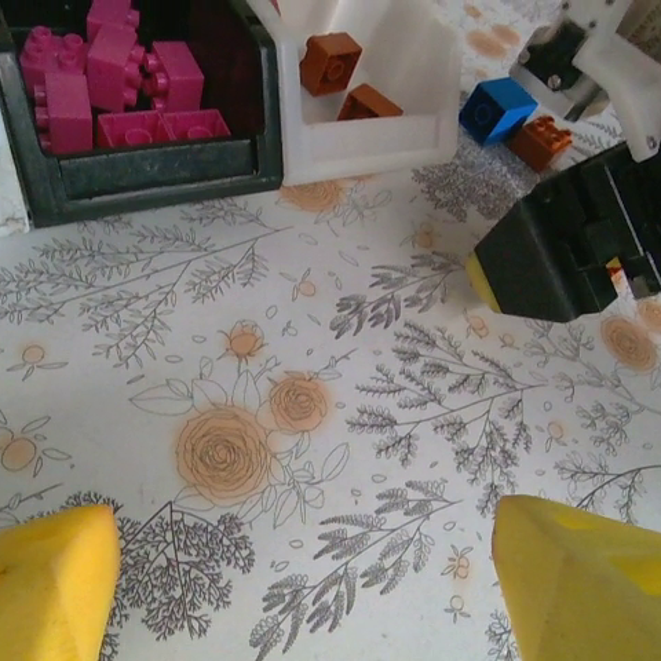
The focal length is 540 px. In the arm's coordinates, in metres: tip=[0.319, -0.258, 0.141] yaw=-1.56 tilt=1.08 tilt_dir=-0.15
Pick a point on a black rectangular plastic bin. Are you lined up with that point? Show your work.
Black rectangular plastic bin: at (102, 182)
Going straight down, the gripper lands at: (208, 614)
Gap right in the picture: about -0.066 m
Gap up in the picture: about 0.159 m
Picture right, in the arm's axes = (cos(yaw), sin(yaw)) = (cos(-1.56), sin(-1.56)) = (0.011, -1.000)
Picture up, in the arm's axes = (-sin(yaw), cos(yaw)) = (1.000, 0.011)
Move = gap right * picture right + gap up * picture up = -0.066 * (0.011, -1.000) + 0.159 * (1.000, 0.011) = (0.158, 0.068) m
Goal = tip + move = (0.319, -0.258) + (0.158, 0.068) = (0.477, -0.190) m
Distance to move = sqrt(0.158^2 + 0.068^2) = 0.172 m
Lined up (within 0.02 m)? 0.172 >= 0.02, so no
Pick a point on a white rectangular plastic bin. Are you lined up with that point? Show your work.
White rectangular plastic bin: at (411, 58)
Going straight down, the gripper lands at: (208, 614)
Gap right in the picture: about 0.088 m
Gap up in the picture: about 0.296 m
Picture right, in the arm's axes = (cos(yaw), sin(yaw)) = (cos(-1.56), sin(-1.56)) = (0.011, -1.000)
Picture up, in the arm's axes = (-sin(yaw), cos(yaw)) = (1.000, 0.011)
Move = gap right * picture right + gap up * picture up = 0.088 * (0.011, -1.000) + 0.296 * (1.000, 0.011) = (0.297, -0.085) m
Goal = tip + move = (0.319, -0.258) + (0.297, -0.085) = (0.616, -0.343) m
Distance to move = sqrt(0.297^2 + (-0.085)^2) = 0.309 m
Lined up (within 0.02 m)? 0.309 >= 0.02, so no
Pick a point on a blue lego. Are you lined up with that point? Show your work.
Blue lego: at (500, 106)
Going straight down, the gripper lands at: (208, 614)
Gap right in the picture: about 0.168 m
Gap up in the picture: about 0.313 m
Picture right, in the arm's axes = (cos(yaw), sin(yaw)) = (cos(-1.56), sin(-1.56)) = (0.011, -1.000)
Picture up, in the arm's axes = (-sin(yaw), cos(yaw)) = (1.000, 0.011)
Move = gap right * picture right + gap up * picture up = 0.168 * (0.011, -1.000) + 0.313 * (1.000, 0.011) = (0.315, -0.165) m
Goal = tip + move = (0.319, -0.258) + (0.315, -0.165) = (0.634, -0.423) m
Distance to move = sqrt(0.315^2 + (-0.165)^2) = 0.356 m
Lined up (within 0.02 m)? 0.356 >= 0.02, so no
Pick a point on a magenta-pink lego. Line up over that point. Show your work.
Magenta-pink lego: at (175, 81)
Going straight down, the gripper lands at: (208, 614)
Gap right in the picture: about -0.045 m
Gap up in the picture: about 0.247 m
Picture right, in the arm's axes = (cos(yaw), sin(yaw)) = (cos(-1.56), sin(-1.56)) = (0.011, -1.000)
Picture up, in the arm's axes = (-sin(yaw), cos(yaw)) = (1.000, 0.011)
Move = gap right * picture right + gap up * picture up = -0.045 * (0.011, -1.000) + 0.247 * (1.000, 0.011) = (0.247, 0.048) m
Goal = tip + move = (0.319, -0.258) + (0.247, 0.048) = (0.566, -0.210) m
Distance to move = sqrt(0.247^2 + 0.048^2) = 0.252 m
Lined up already (within 0.02 m)? 0.252 >= 0.02, so no
